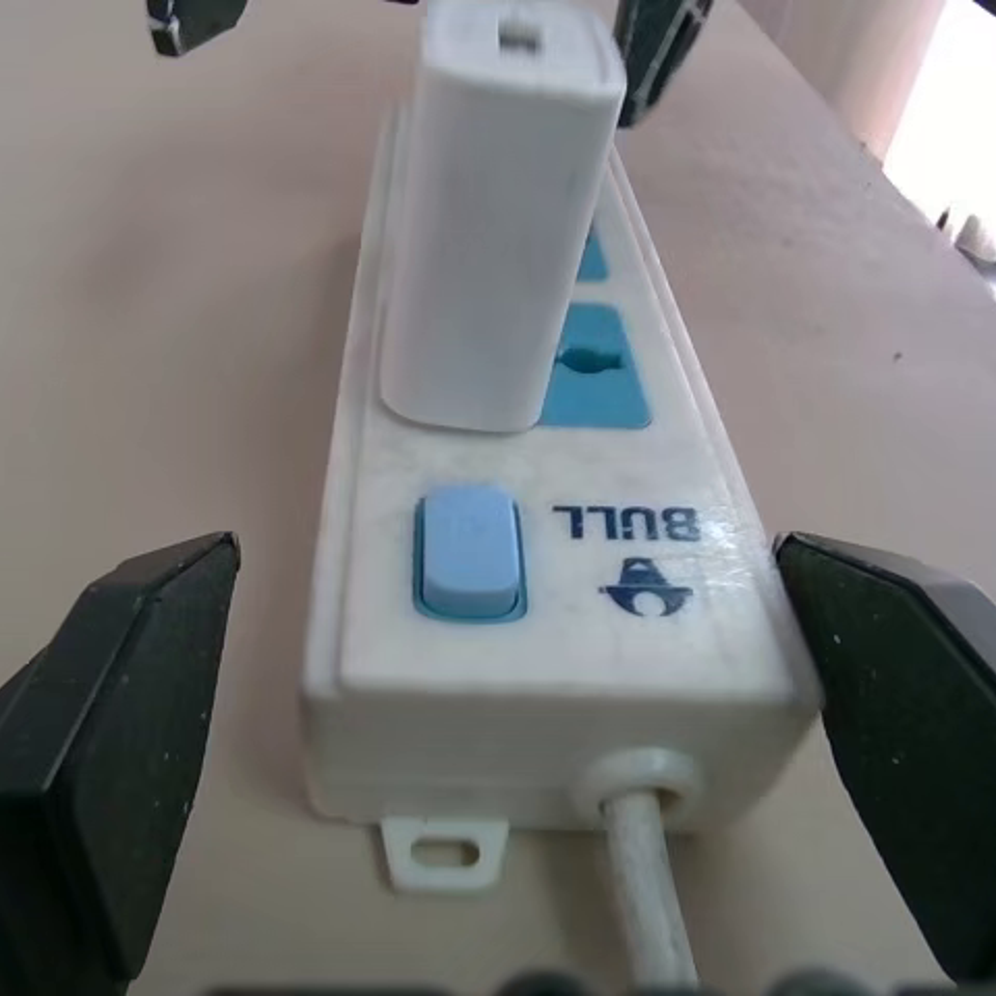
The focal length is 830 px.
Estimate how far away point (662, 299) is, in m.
0.140
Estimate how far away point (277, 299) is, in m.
0.196
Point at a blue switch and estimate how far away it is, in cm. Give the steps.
Pixel: (467, 552)
Edge pixels: (416, 552), (521, 552)
Apparent size = 521 - 416 = 105 px
Physical size ≈ 1.2 cm
Distance from the camera = focal length · physical size / apparent size = 830 · 1.2 / 105 = 9.5 cm
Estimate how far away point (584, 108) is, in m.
0.084
